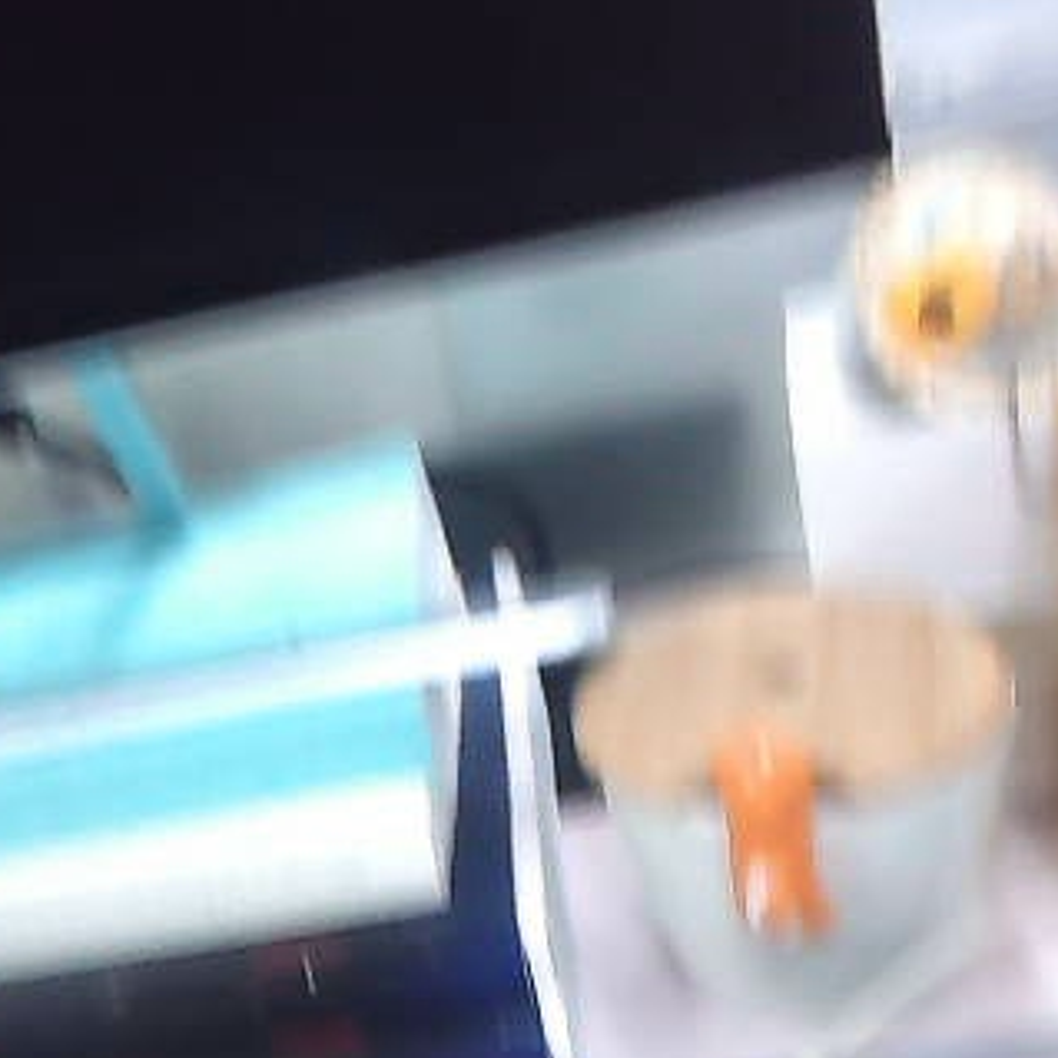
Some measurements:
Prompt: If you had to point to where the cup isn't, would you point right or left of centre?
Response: left

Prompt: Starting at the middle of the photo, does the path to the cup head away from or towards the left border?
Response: away from

